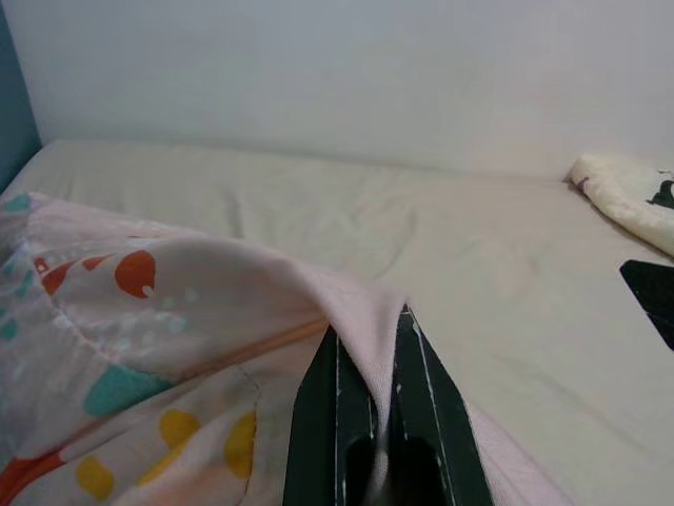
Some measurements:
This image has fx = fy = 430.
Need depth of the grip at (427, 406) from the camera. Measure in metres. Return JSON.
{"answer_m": 0.071}
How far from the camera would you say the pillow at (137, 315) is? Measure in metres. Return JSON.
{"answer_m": 0.140}
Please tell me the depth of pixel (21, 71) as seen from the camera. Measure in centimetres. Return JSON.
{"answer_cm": 76.8}
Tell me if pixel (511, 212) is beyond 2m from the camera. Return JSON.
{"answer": false}
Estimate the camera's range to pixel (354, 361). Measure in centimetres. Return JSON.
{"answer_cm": 7.9}
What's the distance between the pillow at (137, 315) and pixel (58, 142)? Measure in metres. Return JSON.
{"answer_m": 0.860}
